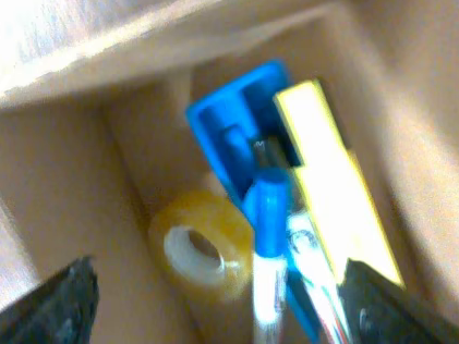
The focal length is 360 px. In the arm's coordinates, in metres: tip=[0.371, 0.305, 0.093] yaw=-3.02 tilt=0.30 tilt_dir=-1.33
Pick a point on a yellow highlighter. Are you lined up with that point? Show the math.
Yellow highlighter: pixel (335, 191)
Going straight down, the gripper lands at: (228, 194)
Offset right in the image ≈ 0.047 m
Offset up in the image ≈ 0.008 m
Image right, in the arm's axes = (cos(yaw), sin(yaw)) = (cos(-3.02), sin(-3.02)) = (-0.993, -0.121)
Image up, in the arm's axes = (-sin(yaw), cos(yaw)) = (0.121, -0.993)
Move = offset right × image right + offset up × image up = 0.047 × (-0.993, -0.121) + 0.008 × (0.121, -0.993) = (-0.046, -0.014) m
Target = tip + move = (0.371, 0.305) + (-0.046, -0.014) = (0.325, 0.291) m
Distance to move = √((-0.046)² + (-0.014)²) = 0.048 m
Lined up (within 0.02 m)? 0.048 ≥ 0.02, so no
